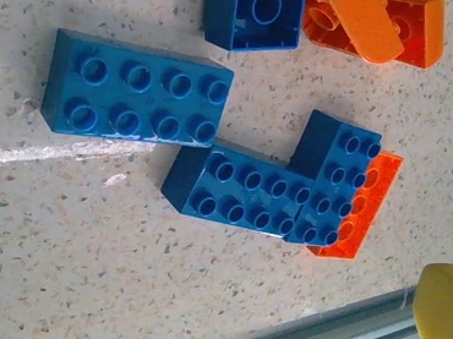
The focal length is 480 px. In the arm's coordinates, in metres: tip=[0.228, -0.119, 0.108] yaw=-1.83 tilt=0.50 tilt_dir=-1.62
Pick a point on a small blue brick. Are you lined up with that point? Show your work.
Small blue brick: pixel (225, 184)
Where the gripper would land: (70, 139)
Offset right in the image ≈ 0.063 m
Offset up in the image ≈ -0.035 m
Image right, in the arm's axes = (cos(yaw), sin(yaw)) = (cos(-1.83), sin(-1.83)) = (-0.256, -0.967)
Image up, in the arm's axes = (-sin(yaw), cos(yaw)) = (0.967, -0.256)
Move = offset right · image right + offset up · image up = 0.063 · (-0.256, -0.967) + (-0.035) · (0.967, -0.256) = (-0.050, -0.052) m
Target = tip + move = (0.228, -0.119) + (-0.050, -0.052) = (0.178, -0.171) m
Distance to move = √((-0.050)² + (-0.052)²) = 0.072 m
Lined up (within 0.02 m)? 0.072 ≥ 0.02, so no
